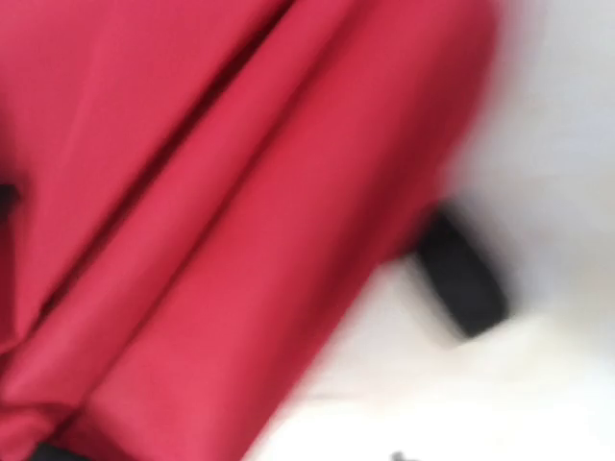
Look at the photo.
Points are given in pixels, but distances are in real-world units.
Checking: how far is point <604, 200> from point <516, 152>? No need to be exact.
Approximately 37 mm
What is the depth value of point <562, 258>? No need to be exact.
Approximately 165 mm
Say the depth of point <497, 220>. No need to be exact.
Approximately 169 mm
Checking: how far is point <578, 152> from point <497, 220>? No need to be exact.
Approximately 39 mm
Tell me the distance from the viewpoint to point <578, 152>. No need to be exact.
Approximately 161 mm
